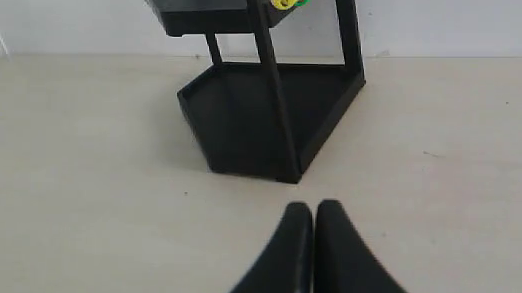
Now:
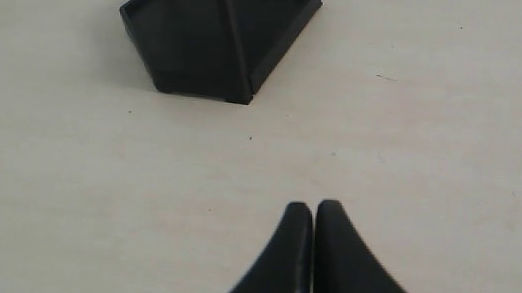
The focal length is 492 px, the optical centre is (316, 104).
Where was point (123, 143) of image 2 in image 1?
[180, 225]
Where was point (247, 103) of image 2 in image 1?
[296, 182]
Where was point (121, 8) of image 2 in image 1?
[178, 93]
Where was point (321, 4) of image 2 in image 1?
[365, 82]
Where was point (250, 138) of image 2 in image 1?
hidden
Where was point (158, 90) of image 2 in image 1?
[212, 171]
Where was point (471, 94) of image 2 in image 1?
[521, 170]
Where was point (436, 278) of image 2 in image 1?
out of view
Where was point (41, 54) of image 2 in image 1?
[106, 139]
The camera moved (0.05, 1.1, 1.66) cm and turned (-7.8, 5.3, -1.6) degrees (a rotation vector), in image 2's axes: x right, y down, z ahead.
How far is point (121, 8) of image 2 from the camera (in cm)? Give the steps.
Match in image 1: (178, 93)
Lens distortion: small
With the camera's turn undone = (178, 93) rotated by (7.8, -5.3, 1.6) degrees = (127, 19)
Disparity in y = 19 − 8 = 11 px
Pixels from centre = 19 − 104 = -85 px
Depth = (focal length × move down − pixels from centre × move ahead) / disparity = (492 × 1.1 − (-85) × 1.66) / 11 = (541.2 − (-141.1)) / 11 = 682.3 / 11 = 62.0 cm
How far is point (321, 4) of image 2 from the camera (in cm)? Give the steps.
Match in image 1: (365, 82)
Lens distortion: small
With the camera's turn undone = (365, 82) rotated by (7.8, -5.3, 1.6) degrees = (321, 15)
Disparity in y = 15 − 4 = 11 px
Pixels from centre = 15 − 104 = -89 px
Depth = (focal length × move down − pixels from centre × move ahead) / disparity = (492 × 1.1 − (-89) × 1.66) / 11 = (541.2 − (-147.74)) / 11 = 688.94 / 11 = 62.6 cm
